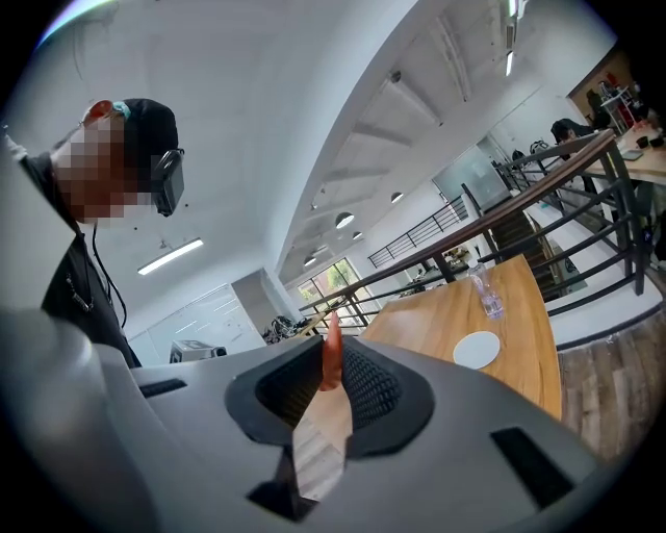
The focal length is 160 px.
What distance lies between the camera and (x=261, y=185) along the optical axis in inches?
92.51

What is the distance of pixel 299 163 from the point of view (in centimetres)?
141.9

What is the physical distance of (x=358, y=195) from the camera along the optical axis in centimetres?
575.4

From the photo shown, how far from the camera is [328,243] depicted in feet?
22.451

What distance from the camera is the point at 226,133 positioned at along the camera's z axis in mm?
1556

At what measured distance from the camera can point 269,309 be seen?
5380 mm

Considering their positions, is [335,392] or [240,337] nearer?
[335,392]

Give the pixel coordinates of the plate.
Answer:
(477, 349)

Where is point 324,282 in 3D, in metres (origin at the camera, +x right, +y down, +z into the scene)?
(-0.473, 1.030, 7.251)

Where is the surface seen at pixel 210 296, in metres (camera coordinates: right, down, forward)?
(-2.592, 0.750, 2.772)

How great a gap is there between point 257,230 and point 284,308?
1980 millimetres

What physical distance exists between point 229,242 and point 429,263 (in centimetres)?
847.7

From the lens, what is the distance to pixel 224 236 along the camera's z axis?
3.139 meters

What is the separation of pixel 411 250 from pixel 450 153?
160.58 inches

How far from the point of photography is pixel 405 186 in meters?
5.722

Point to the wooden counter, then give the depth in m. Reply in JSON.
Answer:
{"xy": [437, 325], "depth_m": 0.591}

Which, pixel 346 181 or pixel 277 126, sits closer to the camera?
pixel 277 126

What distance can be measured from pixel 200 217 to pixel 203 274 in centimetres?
120.9

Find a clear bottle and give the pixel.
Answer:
(486,294)

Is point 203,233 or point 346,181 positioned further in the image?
point 346,181
